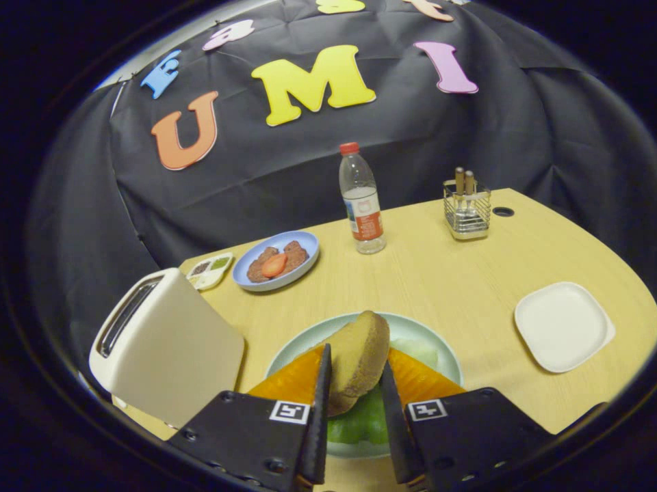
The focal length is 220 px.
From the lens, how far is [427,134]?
0.574 metres

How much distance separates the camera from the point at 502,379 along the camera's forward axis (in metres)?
0.124

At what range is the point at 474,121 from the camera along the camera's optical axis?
0.518m

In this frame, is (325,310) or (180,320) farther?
(325,310)

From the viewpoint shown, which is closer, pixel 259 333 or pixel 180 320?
pixel 180 320

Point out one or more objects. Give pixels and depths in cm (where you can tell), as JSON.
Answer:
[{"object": "clear plastic bottle", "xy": [361, 201]}, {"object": "smooth cream toaster", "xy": [166, 345]}, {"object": "pale wood-grain worktop", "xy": [443, 273], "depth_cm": 31.3}, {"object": "leafy greens", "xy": [361, 420]}, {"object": "wire caddy", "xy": [467, 212]}, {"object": "square white tray", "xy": [563, 324]}]

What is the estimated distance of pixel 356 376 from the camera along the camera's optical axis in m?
0.090

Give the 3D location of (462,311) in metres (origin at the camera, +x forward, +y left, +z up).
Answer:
(0.234, -0.171, -0.097)

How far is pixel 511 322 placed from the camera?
0.602 ft

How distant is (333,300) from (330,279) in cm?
6.0

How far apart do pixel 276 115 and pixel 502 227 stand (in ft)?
2.392

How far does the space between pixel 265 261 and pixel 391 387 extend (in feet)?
1.445

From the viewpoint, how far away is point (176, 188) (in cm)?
66.1

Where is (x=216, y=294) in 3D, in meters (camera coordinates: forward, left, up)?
(0.446, 0.259, -0.123)

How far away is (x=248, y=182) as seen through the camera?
0.673 m

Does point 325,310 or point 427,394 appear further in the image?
point 325,310

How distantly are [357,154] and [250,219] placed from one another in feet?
1.690

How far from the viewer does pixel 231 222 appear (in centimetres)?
73.7
